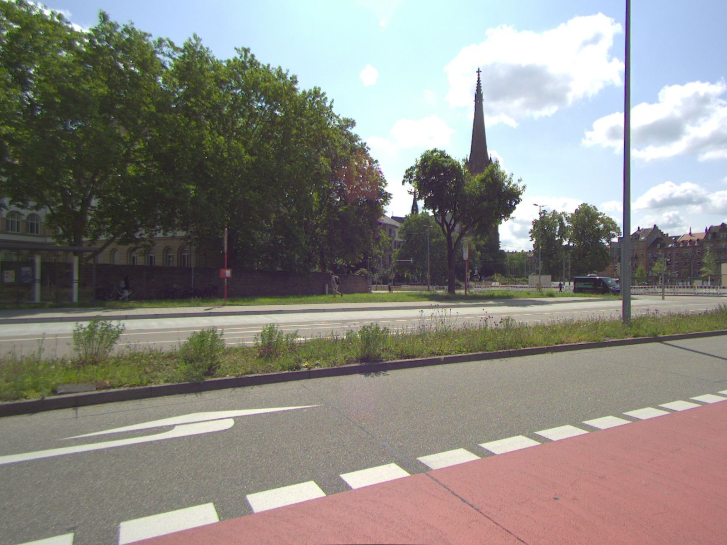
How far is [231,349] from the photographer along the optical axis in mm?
7691

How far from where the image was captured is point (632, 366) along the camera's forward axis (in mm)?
7220

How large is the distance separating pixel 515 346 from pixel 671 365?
251cm

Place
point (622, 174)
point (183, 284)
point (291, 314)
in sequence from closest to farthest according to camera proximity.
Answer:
1. point (622, 174)
2. point (291, 314)
3. point (183, 284)

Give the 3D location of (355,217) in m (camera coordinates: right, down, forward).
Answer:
(-0.81, -5.42, 45.81)

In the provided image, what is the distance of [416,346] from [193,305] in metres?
14.9

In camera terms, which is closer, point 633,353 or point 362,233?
point 633,353

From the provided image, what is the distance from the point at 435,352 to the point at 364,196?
135ft

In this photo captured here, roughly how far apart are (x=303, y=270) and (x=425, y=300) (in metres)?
19.6

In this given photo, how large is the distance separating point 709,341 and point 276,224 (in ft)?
111

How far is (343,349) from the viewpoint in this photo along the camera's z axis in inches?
298

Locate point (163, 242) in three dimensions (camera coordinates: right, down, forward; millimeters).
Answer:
(-22621, -3232, 51403)

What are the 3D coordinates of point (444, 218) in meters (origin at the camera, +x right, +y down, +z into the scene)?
(6.45, -4.15, 35.38)

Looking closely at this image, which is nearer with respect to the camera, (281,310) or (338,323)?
(338,323)

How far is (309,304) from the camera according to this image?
21396 mm

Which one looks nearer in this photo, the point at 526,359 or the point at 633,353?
the point at 526,359

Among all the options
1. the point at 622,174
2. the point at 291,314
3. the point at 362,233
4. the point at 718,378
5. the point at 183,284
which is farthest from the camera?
the point at 362,233

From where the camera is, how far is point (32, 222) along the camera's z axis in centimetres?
5945

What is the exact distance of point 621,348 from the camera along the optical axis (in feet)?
29.6

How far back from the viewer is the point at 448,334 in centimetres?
921

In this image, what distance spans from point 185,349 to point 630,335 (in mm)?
9516

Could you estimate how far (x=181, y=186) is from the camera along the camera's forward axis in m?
26.6

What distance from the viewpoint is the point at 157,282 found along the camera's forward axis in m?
32.0
